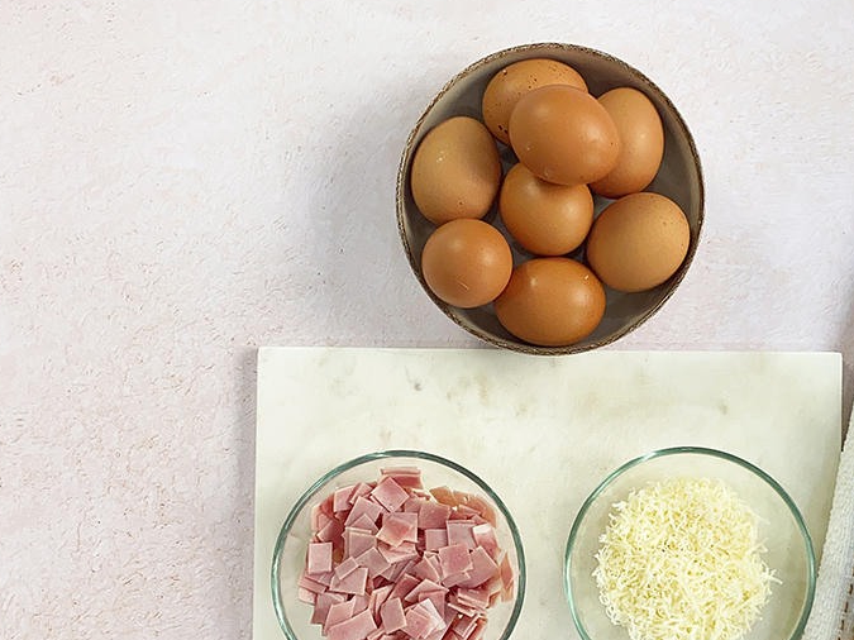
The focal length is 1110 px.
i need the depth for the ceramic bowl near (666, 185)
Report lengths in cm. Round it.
Roughly 56 cm.

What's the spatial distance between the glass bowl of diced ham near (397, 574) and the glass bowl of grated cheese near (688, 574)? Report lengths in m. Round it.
Roughly 0.14 m.

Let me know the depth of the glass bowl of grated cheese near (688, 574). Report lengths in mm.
Roughly 529 mm.

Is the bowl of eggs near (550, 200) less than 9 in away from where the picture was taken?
Nope.

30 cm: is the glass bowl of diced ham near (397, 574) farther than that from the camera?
Yep.

